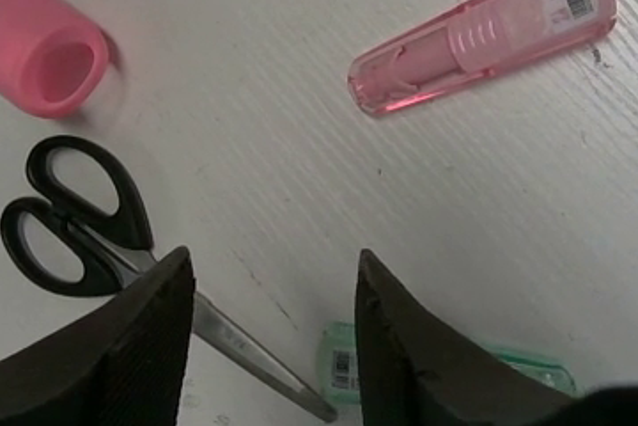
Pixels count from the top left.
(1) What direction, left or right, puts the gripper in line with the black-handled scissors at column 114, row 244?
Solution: left
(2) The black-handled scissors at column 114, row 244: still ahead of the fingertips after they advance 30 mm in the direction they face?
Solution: Yes
